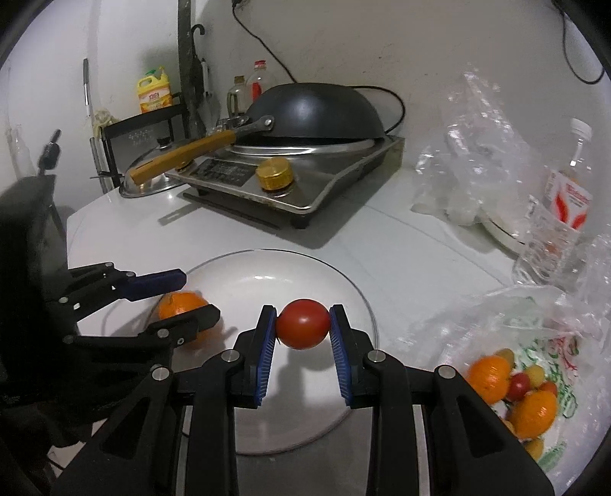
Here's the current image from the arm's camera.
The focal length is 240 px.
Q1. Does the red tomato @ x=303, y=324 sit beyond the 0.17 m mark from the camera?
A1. no

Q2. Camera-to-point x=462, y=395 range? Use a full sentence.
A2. Point x=462, y=395 is at a depth of 0.050 m.

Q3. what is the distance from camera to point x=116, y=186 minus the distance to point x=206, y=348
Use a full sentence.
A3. Along the optical axis, point x=116, y=186 lies beyond point x=206, y=348 by 0.510 m.

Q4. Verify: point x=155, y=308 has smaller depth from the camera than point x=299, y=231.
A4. yes

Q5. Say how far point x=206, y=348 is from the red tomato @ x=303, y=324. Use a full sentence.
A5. The 3D distance between point x=206, y=348 and the red tomato @ x=303, y=324 comes to 0.105 m.

